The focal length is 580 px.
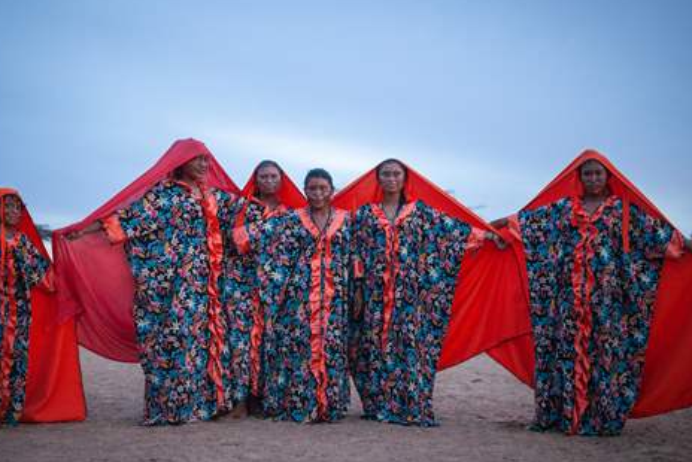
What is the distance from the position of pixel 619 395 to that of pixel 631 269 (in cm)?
110

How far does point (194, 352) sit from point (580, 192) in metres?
3.98

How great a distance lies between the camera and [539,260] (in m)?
5.45

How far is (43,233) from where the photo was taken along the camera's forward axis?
1644 centimetres

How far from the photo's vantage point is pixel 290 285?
5545 mm

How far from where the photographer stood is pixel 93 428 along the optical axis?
15.5 feet

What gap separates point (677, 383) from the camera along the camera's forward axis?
5270mm

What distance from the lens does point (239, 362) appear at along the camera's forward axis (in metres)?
5.35

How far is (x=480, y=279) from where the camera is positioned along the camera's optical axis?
5.88 meters

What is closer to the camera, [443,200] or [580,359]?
[580,359]

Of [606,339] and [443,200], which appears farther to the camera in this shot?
[443,200]

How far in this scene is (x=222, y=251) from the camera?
218 inches

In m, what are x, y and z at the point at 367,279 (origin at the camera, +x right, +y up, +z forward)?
(0.20, -0.47, 5.58)

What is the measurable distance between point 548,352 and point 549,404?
0.45 metres

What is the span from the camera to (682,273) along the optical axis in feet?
17.9

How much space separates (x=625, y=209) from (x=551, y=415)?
6.33 ft

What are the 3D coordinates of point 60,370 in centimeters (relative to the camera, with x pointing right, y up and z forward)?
(-265, -129, 514)

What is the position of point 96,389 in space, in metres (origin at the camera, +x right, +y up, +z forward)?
(-3.21, -2.04, 7.15)

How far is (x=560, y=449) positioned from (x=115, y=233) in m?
4.11

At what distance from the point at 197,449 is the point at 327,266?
2.10 m
